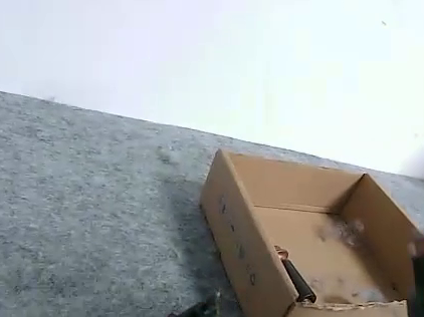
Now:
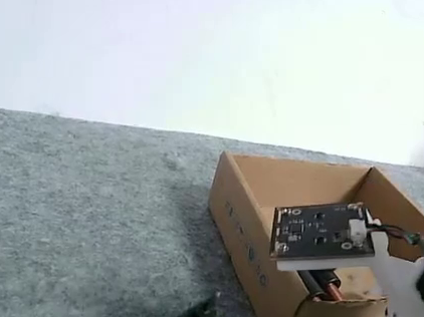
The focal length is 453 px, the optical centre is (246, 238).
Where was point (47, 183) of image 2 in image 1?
[39, 168]
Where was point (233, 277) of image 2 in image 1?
[222, 275]
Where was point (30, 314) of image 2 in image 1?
[15, 300]
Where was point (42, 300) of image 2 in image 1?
[28, 286]
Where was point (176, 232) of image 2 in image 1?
[167, 226]
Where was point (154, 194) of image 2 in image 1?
[146, 186]
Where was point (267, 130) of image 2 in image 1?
[262, 131]
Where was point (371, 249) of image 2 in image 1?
moved
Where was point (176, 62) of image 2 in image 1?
[176, 56]
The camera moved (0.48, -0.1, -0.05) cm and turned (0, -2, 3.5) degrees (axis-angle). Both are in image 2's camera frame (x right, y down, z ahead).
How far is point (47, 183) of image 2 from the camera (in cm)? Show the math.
In image 1: (39, 168)
Lens distortion: small
With the camera's turn undone = (39, 168) rotated by (0, 2, -3.5) degrees = (54, 181)
Parallax in x = 54 - 47 = 7 px, too small to triangulate
Depth by eye ~ 34.3 cm
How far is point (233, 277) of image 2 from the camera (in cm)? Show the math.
In image 1: (222, 275)
Lens distortion: small
With the camera's turn undone = (222, 275) rotated by (0, 2, -3.5) degrees = (240, 276)
Parallax in x = 240 - 233 = 7 px, too small to triangulate
Depth by eye ~ 31.4 cm
